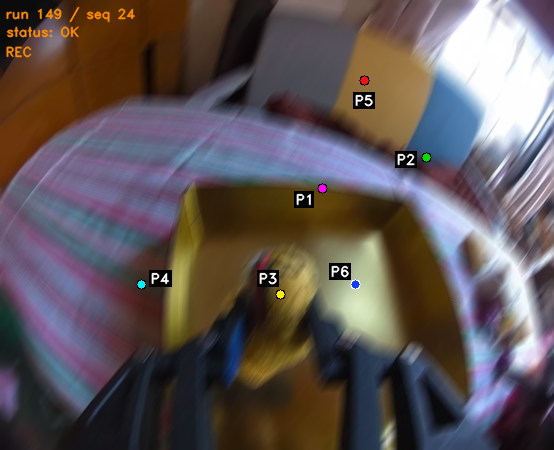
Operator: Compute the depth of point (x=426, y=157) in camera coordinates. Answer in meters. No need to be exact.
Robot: 0.77
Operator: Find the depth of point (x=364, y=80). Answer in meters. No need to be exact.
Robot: 0.62
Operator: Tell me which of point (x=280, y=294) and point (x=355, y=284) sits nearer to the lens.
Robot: point (x=280, y=294)
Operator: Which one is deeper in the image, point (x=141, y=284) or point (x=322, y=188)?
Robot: point (x=322, y=188)
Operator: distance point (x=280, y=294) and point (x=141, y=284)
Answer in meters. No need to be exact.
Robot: 0.16
